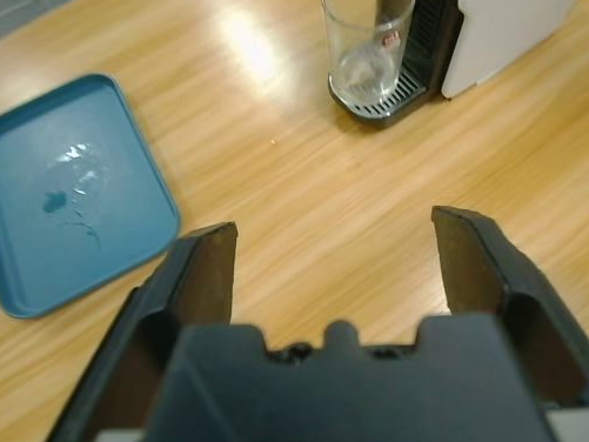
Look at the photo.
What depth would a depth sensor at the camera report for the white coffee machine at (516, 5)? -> 11.4 inches
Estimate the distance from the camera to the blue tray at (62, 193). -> 14.7 inches
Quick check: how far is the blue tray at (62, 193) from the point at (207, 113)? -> 6.4 inches
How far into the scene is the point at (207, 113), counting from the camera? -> 15.5 inches
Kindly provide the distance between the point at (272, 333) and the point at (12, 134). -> 14.0 inches
